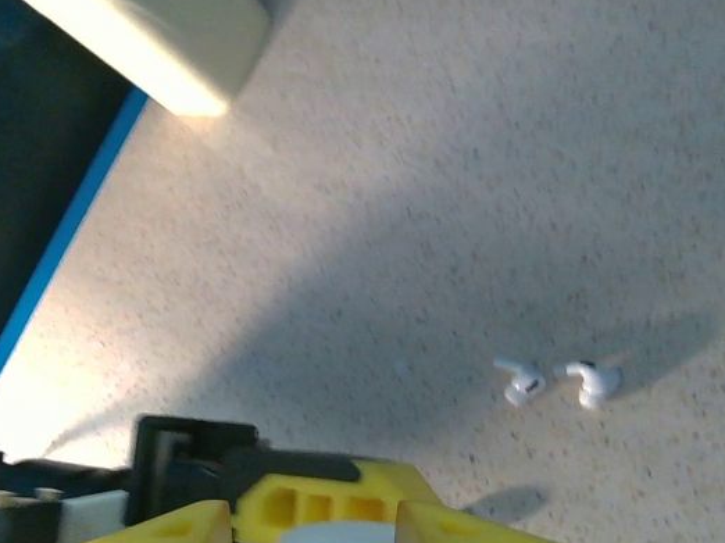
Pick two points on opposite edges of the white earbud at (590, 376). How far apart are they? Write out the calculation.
True span ≈ 2.2 cm
Edge pixels: (578, 361), (608, 396)
Apparent span = sqrt((608 - 578)^2 + (396 - 361)^2) = 46 px
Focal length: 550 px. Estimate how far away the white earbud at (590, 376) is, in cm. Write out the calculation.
Distance from the camera = focal length * true span / apparent span = 550 * 2.2 / 46 = 26.3 cm
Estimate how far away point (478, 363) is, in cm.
32.0
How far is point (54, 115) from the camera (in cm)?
64.1
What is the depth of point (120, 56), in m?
0.502
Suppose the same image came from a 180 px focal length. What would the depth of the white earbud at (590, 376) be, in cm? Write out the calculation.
Distance from the camera = focal length * true span / apparent span = 180 * 2.2 / 46 = 8.6 cm
